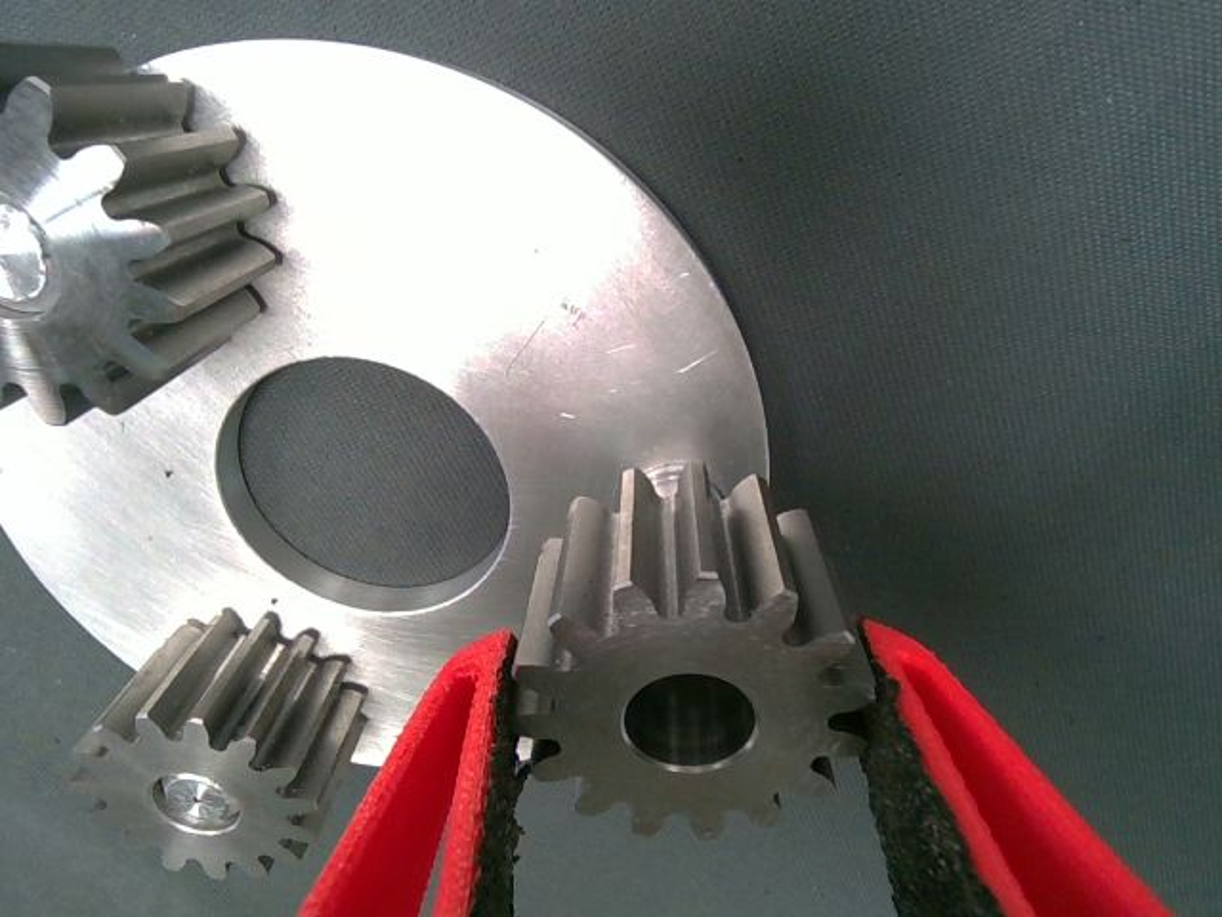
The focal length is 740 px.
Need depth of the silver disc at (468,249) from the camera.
Estimated at 4.1 inches.
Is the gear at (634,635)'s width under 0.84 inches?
No.
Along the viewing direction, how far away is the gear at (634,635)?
Roughly 3.1 inches.
